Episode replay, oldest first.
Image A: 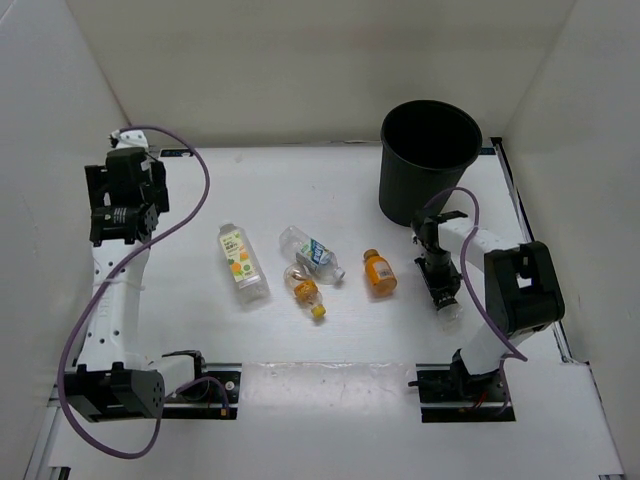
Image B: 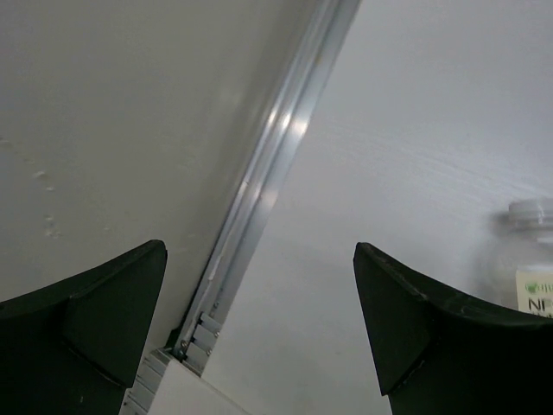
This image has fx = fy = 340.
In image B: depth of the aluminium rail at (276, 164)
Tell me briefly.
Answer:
497 mm.
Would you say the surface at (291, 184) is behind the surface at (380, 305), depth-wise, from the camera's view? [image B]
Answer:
yes
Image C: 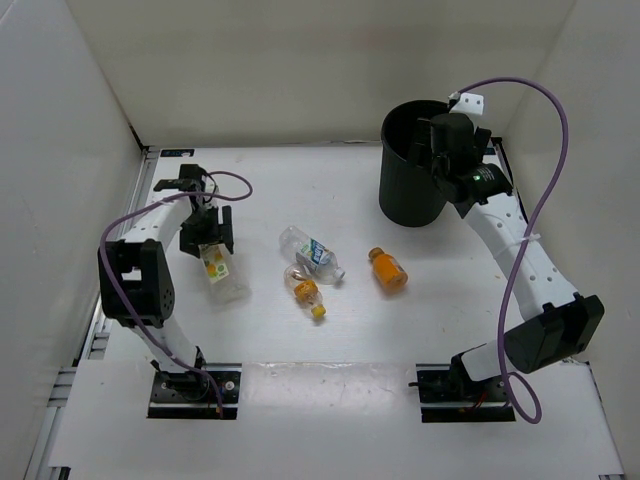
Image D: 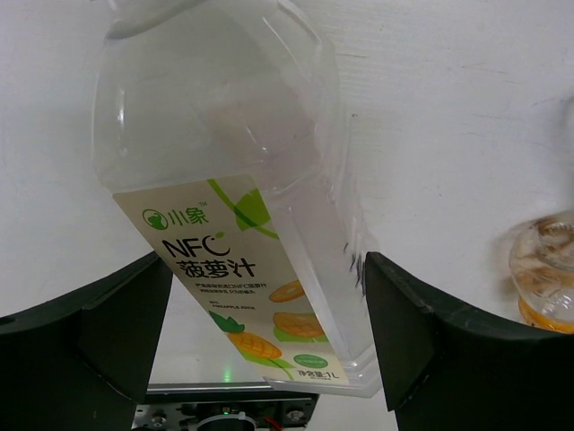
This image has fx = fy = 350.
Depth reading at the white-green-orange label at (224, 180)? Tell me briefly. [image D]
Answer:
104 mm.
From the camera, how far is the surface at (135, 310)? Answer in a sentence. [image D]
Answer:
It's about 112 mm away.
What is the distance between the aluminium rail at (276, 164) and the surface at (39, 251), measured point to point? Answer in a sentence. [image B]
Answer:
It's about 311 mm.
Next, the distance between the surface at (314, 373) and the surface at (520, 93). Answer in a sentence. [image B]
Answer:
That's roughly 398 mm.
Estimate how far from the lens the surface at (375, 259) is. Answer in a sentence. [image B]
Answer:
That's 118 mm.
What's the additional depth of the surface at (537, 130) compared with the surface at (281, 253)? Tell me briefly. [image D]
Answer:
by 74 mm
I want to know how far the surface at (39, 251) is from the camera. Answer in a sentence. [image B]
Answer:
The camera is 294 mm from the surface at (39, 251).
